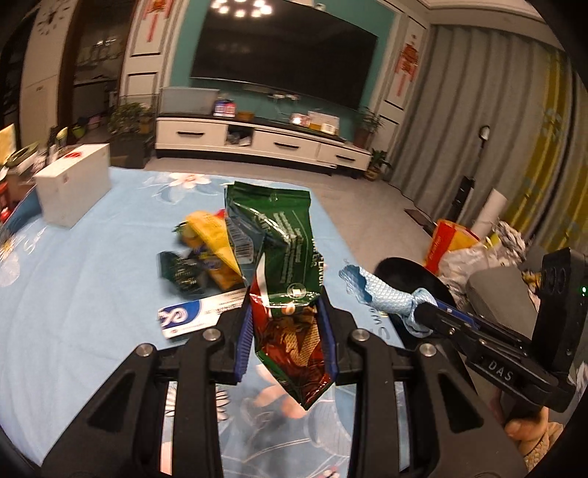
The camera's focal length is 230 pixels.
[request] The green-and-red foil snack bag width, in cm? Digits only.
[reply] 3.5
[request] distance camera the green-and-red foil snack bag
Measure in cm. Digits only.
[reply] 10.4
